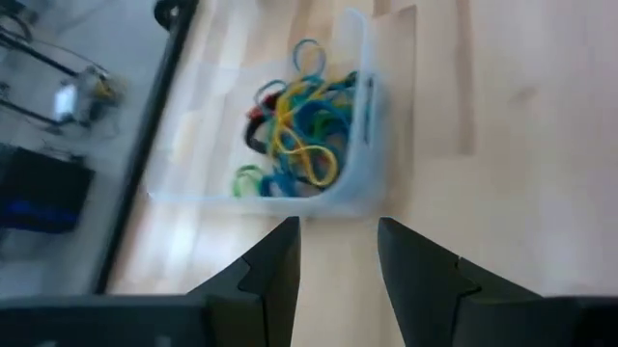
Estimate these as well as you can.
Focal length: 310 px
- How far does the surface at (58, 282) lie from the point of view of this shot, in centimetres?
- 207.5 centimetres
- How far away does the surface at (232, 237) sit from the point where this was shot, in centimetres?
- 30.8 centimetres
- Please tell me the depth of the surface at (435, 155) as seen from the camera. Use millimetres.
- 232 millimetres
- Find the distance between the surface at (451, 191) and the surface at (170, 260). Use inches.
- 11.6 inches
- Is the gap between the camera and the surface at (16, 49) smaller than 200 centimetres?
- no
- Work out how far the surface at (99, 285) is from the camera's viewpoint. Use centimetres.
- 37.7 centimetres
